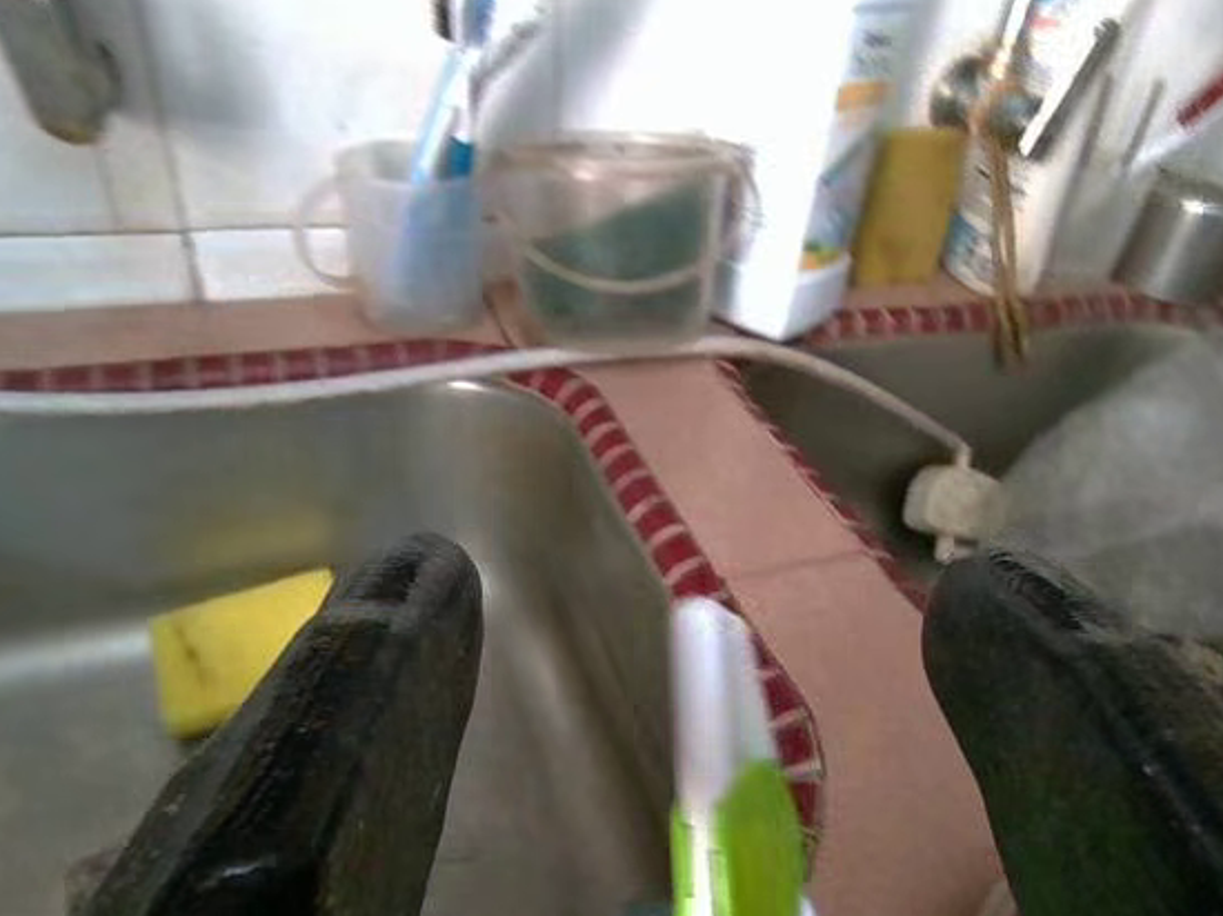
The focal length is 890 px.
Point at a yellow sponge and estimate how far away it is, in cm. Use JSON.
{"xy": [216, 648], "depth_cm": 44.4}
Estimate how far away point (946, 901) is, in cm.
23.1
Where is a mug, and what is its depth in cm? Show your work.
Location: (414, 236)
Endpoints: (386, 141), (386, 325)
Apparent size = 325 - 141 = 184 px
Physical size ≈ 8.8 cm
Depth = focal length * physical size / apparent size = 890 * 8.8 / 184 = 42.6 cm
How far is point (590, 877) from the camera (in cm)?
39.9
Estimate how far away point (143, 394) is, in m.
0.39
